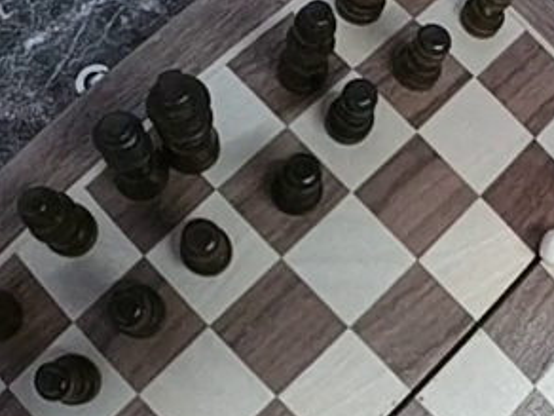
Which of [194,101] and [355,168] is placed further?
[355,168]

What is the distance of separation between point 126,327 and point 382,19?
5.24 inches

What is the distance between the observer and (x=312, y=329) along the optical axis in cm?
19.7

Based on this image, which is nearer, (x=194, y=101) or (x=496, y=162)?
(x=194, y=101)

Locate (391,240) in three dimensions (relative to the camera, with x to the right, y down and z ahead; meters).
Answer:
(0.036, 0.010, 0.204)

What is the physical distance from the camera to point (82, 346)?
193 millimetres

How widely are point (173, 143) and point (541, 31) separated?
0.142 meters

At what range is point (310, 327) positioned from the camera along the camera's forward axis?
19.7 cm

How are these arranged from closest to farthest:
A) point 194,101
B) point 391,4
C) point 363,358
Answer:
point 194,101 < point 363,358 < point 391,4

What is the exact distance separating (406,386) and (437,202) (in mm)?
60

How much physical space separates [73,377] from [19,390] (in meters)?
0.032

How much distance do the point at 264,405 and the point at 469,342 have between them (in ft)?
0.221

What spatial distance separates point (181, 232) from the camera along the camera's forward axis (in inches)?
7.94

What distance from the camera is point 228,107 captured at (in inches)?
8.31

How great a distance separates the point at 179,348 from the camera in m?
0.194

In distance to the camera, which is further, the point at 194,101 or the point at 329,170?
the point at 329,170

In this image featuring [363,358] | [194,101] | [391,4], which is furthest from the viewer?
[391,4]

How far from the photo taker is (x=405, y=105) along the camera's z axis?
0.213 metres

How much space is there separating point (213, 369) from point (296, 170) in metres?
0.065

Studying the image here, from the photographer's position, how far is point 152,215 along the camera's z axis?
0.203 m

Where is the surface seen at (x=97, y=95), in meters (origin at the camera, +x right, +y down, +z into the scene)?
(-0.060, -0.037, 0.210)

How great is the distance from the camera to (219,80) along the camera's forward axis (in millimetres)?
213

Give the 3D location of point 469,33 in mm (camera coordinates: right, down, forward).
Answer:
(68, -62, 219)
